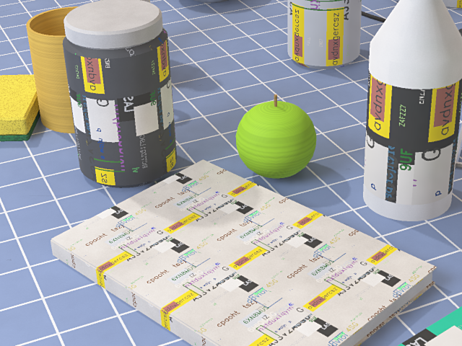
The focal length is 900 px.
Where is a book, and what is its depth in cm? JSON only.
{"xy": [242, 264], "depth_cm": 62.9}
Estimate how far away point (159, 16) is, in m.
0.708
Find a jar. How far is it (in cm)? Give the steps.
Pixel: (120, 91)
Edge pixels: (70, 97), (171, 89)
Size in the image = √((171 - 70)² + (97 - 89)²) = 101 px
Physical size ≈ 8.1 cm
Distance from the camera = focal length × physical size / size in the image = 900 × 8.1 / 101 = 72.2 cm
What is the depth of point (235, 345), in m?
0.556
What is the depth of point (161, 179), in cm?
76.2
